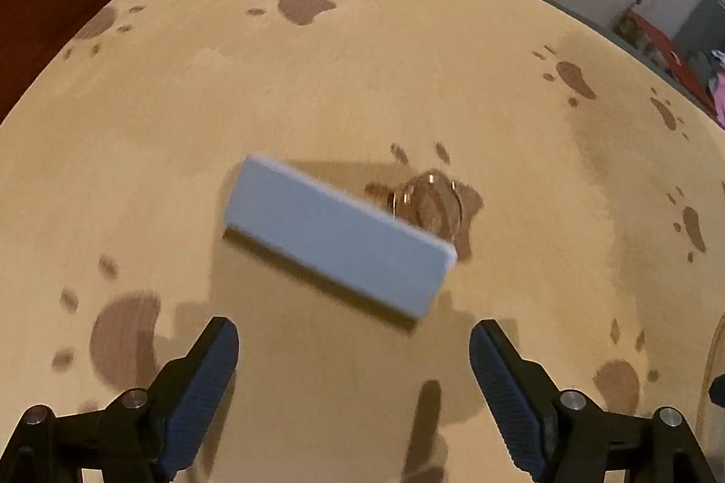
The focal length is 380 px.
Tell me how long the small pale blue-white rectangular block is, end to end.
8.9 cm.
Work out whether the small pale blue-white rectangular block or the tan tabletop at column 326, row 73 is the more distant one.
The tan tabletop.
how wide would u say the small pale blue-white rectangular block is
3.3 cm.
